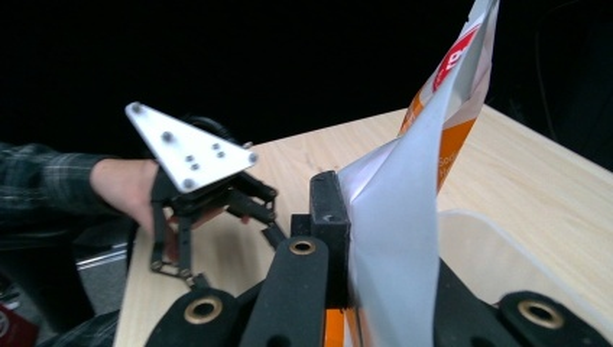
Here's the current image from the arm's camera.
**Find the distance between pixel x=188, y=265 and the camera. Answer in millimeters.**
247

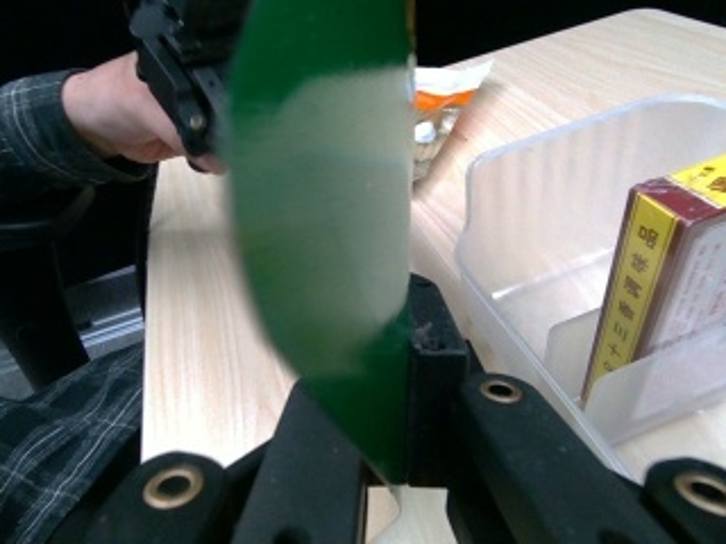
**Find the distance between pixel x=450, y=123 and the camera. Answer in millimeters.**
427

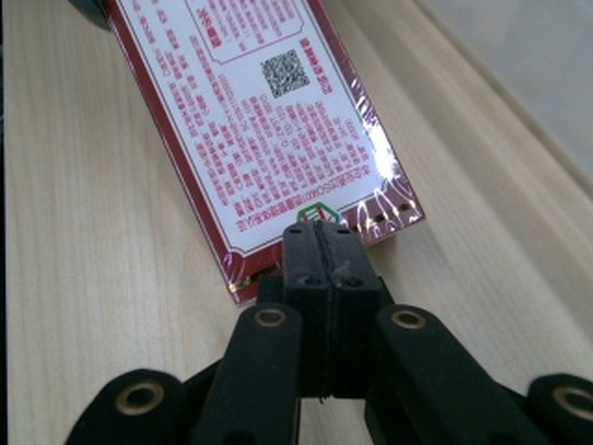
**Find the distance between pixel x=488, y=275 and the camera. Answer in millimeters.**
130

